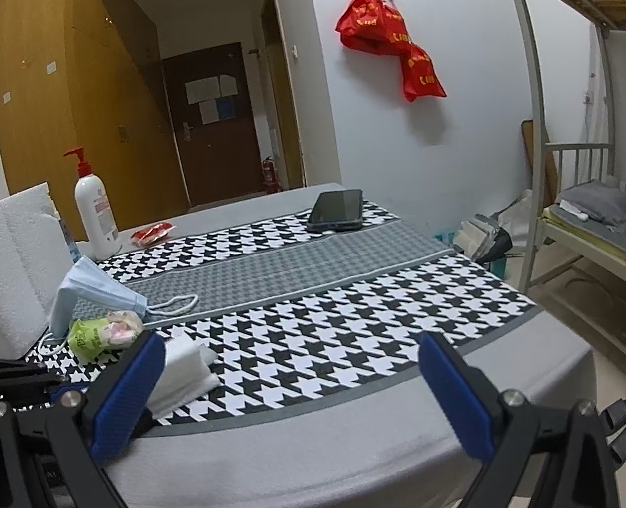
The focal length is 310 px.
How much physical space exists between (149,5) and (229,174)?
242.5 centimetres

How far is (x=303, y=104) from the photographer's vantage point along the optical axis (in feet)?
5.701

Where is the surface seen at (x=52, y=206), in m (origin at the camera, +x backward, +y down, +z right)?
(-0.297, -0.061, -0.349)

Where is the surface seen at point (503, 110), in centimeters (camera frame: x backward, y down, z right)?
(-147.3, -87.3, 120.5)

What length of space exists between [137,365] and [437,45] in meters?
1.777

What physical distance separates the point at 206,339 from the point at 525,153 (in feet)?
7.248

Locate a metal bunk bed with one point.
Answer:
(590, 225)

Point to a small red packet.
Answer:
(151,233)

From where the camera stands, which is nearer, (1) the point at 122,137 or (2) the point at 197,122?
(1) the point at 122,137

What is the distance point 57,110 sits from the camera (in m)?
1.001

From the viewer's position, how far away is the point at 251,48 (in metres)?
3.162

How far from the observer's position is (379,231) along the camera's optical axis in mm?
382

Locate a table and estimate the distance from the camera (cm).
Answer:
[341,430], 14.7 cm

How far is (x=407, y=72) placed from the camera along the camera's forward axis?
4.021 ft

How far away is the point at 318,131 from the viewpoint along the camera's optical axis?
61.69 inches

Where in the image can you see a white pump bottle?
(94, 210)

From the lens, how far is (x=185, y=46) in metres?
2.945

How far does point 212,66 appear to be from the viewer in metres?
3.155

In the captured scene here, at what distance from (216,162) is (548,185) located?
360.3 centimetres

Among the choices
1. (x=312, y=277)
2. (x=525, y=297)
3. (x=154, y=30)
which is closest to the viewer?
(x=525, y=297)

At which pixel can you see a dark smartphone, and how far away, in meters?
(336, 210), 0.443 meters

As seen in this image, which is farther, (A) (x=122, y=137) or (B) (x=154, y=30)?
(B) (x=154, y=30)
